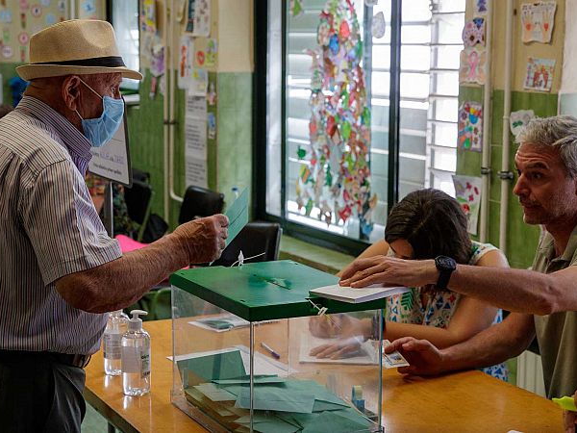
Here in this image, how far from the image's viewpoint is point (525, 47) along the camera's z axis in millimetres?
3564

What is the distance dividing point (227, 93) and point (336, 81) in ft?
3.22

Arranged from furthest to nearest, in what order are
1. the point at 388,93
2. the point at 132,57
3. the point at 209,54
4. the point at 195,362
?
the point at 132,57 → the point at 209,54 → the point at 388,93 → the point at 195,362

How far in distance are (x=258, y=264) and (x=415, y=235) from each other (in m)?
0.62

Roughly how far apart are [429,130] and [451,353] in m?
1.78

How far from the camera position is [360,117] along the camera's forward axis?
15.4 feet

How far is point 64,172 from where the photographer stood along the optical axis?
2.01 m

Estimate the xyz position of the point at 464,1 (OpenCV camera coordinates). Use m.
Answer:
(0.71, -0.87, 3.97)

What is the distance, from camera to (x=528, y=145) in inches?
98.2

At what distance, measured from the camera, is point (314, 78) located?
4987 millimetres

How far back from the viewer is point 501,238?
367 centimetres

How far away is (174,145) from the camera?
6193 mm

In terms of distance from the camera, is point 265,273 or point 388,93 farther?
point 388,93

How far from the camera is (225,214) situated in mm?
2241

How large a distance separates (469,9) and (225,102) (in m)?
2.09

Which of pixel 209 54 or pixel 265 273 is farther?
pixel 209 54

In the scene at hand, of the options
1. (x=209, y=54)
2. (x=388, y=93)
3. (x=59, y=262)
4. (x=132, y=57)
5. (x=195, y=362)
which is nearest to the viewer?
(x=59, y=262)

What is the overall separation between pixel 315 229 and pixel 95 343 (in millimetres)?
3083

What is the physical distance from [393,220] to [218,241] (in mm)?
871

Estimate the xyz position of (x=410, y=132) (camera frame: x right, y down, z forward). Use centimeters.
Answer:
(55, -38, 442)

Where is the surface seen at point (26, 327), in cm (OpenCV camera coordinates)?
(-56, 24, 209)

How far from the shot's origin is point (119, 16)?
297 inches

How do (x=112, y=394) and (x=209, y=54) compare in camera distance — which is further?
(x=209, y=54)
